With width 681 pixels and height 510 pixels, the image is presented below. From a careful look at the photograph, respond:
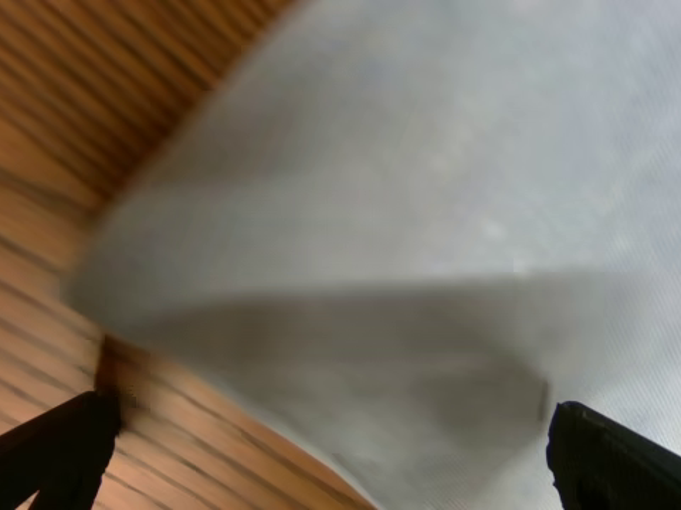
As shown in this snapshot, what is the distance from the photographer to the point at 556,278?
94 mm

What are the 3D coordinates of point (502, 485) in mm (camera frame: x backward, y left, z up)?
(-109, -39, -55)

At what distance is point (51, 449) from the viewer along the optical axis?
0.07m

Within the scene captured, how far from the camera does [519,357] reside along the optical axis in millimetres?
99

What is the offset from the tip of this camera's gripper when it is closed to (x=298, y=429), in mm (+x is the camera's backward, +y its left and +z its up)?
(-6, 7, -5)

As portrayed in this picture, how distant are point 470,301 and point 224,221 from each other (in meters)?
0.05

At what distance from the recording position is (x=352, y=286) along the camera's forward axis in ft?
0.30

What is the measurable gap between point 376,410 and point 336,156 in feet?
0.18

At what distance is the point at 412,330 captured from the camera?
3.76 inches

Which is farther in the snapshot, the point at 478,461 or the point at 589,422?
the point at 478,461

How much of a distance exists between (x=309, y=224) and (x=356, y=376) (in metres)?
0.03

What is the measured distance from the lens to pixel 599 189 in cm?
8.9

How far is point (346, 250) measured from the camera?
3.51 inches

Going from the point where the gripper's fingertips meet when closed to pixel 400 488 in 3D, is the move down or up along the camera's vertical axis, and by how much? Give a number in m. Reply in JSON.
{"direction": "down", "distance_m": 0.021}

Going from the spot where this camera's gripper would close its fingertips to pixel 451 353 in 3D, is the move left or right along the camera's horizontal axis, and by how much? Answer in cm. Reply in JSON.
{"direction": "right", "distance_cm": 2.6}

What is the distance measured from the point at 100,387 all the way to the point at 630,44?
12.1 centimetres

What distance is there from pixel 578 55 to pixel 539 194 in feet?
0.08

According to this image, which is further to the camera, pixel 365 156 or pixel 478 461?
pixel 478 461

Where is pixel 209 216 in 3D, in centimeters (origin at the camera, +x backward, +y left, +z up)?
(-8.6, 2.4, 0.7)

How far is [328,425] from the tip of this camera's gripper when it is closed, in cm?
0.7

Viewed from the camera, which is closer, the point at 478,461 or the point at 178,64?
the point at 178,64

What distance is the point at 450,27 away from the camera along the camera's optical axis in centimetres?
7.9

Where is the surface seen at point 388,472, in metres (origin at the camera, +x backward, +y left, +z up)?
(-0.106, -0.011, -0.050)

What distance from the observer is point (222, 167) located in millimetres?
83

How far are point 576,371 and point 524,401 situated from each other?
13mm
